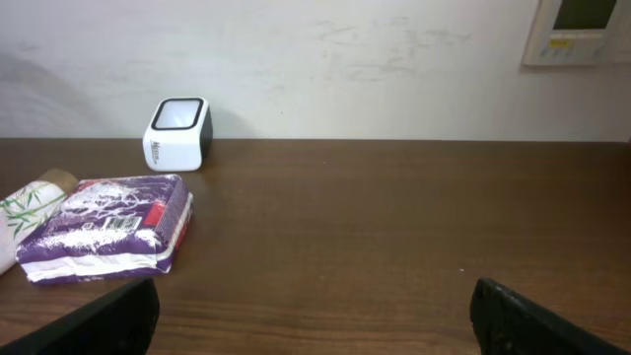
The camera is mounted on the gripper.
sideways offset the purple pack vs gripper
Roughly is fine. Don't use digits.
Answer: Left nineteen centimetres.
